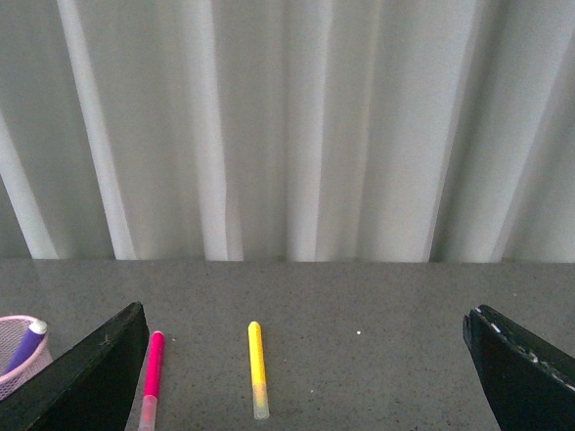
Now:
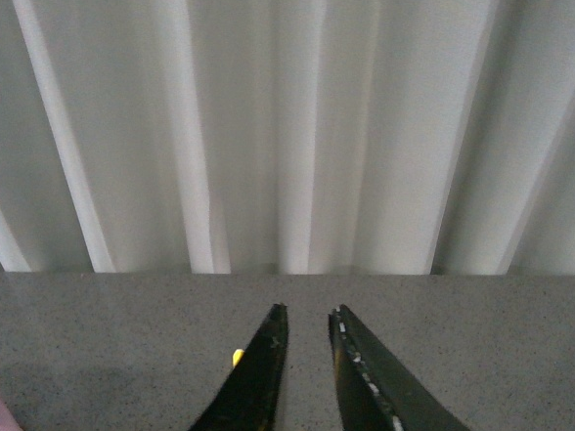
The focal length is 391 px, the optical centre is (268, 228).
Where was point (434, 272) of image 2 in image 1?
[432, 259]
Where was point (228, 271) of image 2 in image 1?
[241, 258]
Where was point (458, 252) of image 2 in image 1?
[454, 242]
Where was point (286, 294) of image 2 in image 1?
[294, 278]
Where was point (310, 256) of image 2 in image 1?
[317, 244]
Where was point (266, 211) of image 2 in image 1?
[276, 202]
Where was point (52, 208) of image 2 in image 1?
[79, 200]
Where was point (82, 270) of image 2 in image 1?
[105, 258]
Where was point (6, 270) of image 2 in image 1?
[35, 257]
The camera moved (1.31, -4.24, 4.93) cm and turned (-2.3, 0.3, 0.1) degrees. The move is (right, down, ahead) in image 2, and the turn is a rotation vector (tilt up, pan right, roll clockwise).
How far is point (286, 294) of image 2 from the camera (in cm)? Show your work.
Same point in image 1: (294, 278)
Lens distortion: small
With the camera's turn undone = (294, 278) rotated by (2.3, -0.3, -0.1) degrees = (292, 262)
Disparity in y = 262 - 294 = -32 px
Pixels from centre = 262 - 228 = 34 px
Depth = (focal length × move down - pixels from centre × move ahead) / disparity = (391 × (-4.24) - 34 × 4.93) / (-32) = (-1657.84 - 167.62) / (-32) = -1825.46 / (-32) = 57.0 cm
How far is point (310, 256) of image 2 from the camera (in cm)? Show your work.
Same point in image 1: (317, 244)
Lens distortion: small
With the camera's turn undone = (317, 244) rotated by (2.3, -0.3, -0.1) degrees = (315, 228)
Disparity in y = 228 - 256 = -28 px
Pixels from centre = 228 - 228 = 0 px
Depth = (focal length × move down - pixels from centre × move ahead) / disparity = (391 × (-4.24) - 0 × 4.93) / (-28) = (-1657.84 - 0) / (-28) = -1657.84 / (-28) = 59.2 cm
